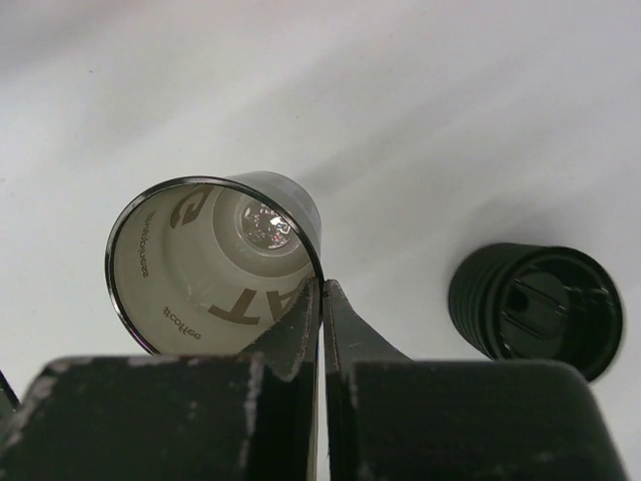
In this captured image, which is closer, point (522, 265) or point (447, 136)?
point (522, 265)

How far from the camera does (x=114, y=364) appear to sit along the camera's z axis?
1.37 inches

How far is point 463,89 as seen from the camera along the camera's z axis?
320mm

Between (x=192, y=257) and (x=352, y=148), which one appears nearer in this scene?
(x=192, y=257)

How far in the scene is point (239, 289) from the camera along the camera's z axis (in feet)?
0.700

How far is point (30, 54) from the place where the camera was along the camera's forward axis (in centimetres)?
33.2

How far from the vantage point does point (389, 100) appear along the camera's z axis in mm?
323

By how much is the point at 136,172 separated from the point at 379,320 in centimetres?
24.4

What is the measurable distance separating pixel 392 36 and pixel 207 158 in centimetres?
18.4

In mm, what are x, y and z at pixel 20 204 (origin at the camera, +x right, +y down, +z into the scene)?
(-268, -34, 341)

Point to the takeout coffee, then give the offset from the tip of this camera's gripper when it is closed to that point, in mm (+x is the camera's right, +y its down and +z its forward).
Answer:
(536,310), offset (147, 29, 119)

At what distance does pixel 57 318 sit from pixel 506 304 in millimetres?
371

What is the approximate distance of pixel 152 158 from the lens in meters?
0.335

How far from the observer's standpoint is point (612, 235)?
32.2 cm

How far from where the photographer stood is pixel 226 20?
0.324 m

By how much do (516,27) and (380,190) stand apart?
17.2 cm

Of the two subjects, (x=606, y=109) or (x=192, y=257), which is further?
(x=606, y=109)

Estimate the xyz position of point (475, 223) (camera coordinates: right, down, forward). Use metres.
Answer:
(0.125, -0.016, 0.327)
